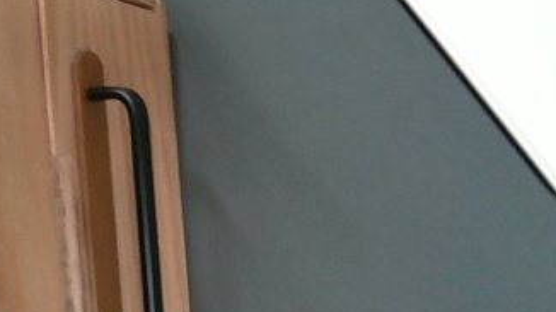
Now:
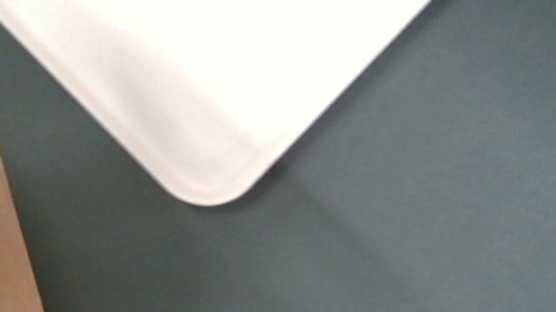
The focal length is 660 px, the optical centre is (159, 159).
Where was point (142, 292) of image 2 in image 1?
[495, 283]
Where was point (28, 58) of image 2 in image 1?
[428, 40]
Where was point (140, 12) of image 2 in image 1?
out of view
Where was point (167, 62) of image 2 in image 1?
out of view
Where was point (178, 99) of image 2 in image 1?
out of view
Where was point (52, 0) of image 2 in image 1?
out of view
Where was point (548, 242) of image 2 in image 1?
out of view
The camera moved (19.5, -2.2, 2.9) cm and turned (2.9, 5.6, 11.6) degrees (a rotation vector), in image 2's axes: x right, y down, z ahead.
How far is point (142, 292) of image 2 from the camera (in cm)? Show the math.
In image 1: (495, 283)
Lens distortion: small
With the camera's turn undone = (495, 283) rotated by (-2.9, -5.6, -11.6) degrees = (440, 250)
Disparity in x = 440 - 142 = 298 px
Pixels from centre = 440 - 159 = 281 px
Depth = (focal length * move right - pixels from centre * move ahead) / disparity = (660 * 19.5 - 281 * 2.9) / 298 = (12870 - 814.9) / 298 = 12055.1 / 298 = 40.5 cm
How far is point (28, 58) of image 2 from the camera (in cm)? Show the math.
In image 1: (428, 40)
Lens distortion: small
With the camera's turn undone = (428, 40) rotated by (-2.9, -5.6, -11.6) degrees = (329, 34)
Disparity in x = 329 - 28 = 301 px
Pixels from centre = 329 - 159 = 170 px
Depth = (focal length * move right - pixels from centre * move ahead) / disparity = (660 * 19.5 - 170 * 2.9) / 301 = (12870 - 493) / 301 = 12377 / 301 = 41.1 cm
